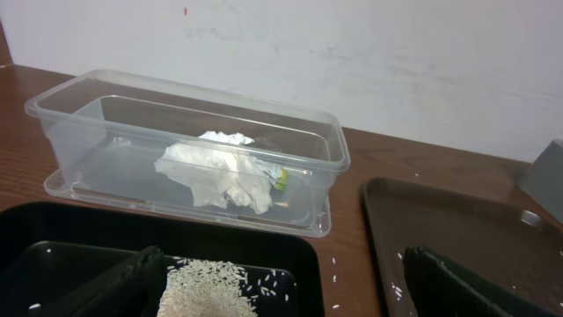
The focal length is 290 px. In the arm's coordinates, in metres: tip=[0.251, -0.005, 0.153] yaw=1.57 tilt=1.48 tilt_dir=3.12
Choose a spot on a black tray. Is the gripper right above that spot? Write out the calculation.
Black tray: pixel (65, 241)
Where the gripper would land: below the picture
Offset right in the picture: about -0.173 m
Offset up in the picture: about 0.121 m
Picture right, in the arm's axes = (cos(yaw), sin(yaw)) = (cos(1.57), sin(1.57)) = (0.001, 1.000)
Picture up, in the arm's axes = (-sin(yaw), cos(yaw)) = (-1.000, 0.001)
Move = offset right * picture right + offset up * picture up = -0.173 * (0.001, 1.000) + 0.121 * (-1.000, 0.001) = (-0.121, -0.173) m
Goal = tip + move = (0.251, -0.005) + (-0.121, -0.173) = (0.130, -0.178) m
Length of the move = sqrt((-0.121)^2 + (-0.173)^2) = 0.211 m
Lined up (within 0.02 m)? 0.211 >= 0.02, so no
